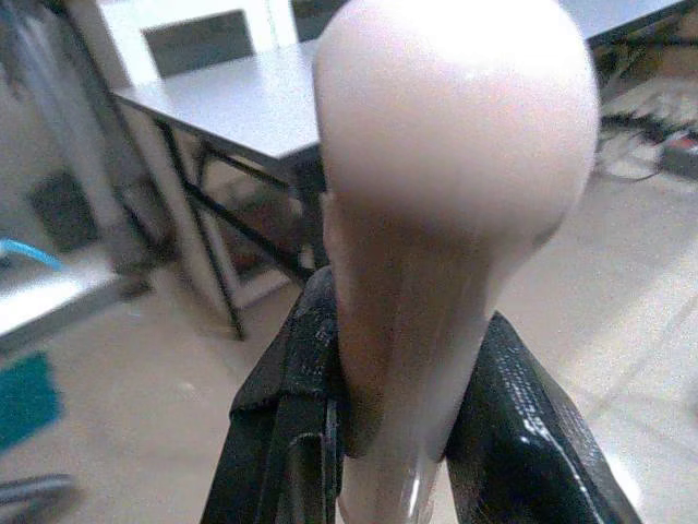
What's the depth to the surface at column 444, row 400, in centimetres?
6.2 centimetres

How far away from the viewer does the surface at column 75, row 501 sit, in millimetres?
888 millimetres

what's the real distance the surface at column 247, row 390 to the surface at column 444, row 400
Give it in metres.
0.029 metres

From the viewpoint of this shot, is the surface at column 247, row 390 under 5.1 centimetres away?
no

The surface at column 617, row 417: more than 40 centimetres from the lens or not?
yes

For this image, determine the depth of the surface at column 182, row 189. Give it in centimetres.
94.2 centimetres

